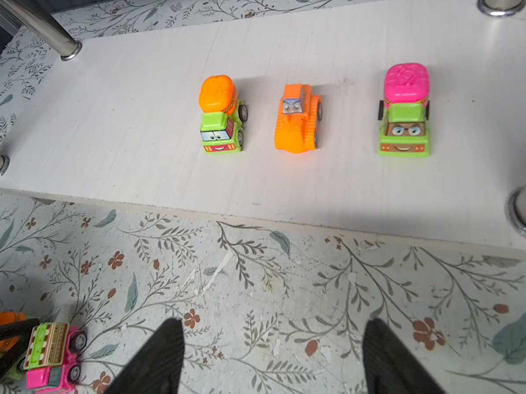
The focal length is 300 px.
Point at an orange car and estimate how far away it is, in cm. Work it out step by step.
Pixel: (299, 115)
Opposite edges: (278, 116), (318, 121)
Apparent size = sqrt((318 - 278)**2 + (121 - 116)**2) = 40 px
Actual size ~ 2.8 cm
Depth = focal length * actual size / apparent size = 300 * 2.8 / 40 = 21.0 cm
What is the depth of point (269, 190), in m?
0.21
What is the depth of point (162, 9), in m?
0.49
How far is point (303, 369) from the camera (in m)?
0.21
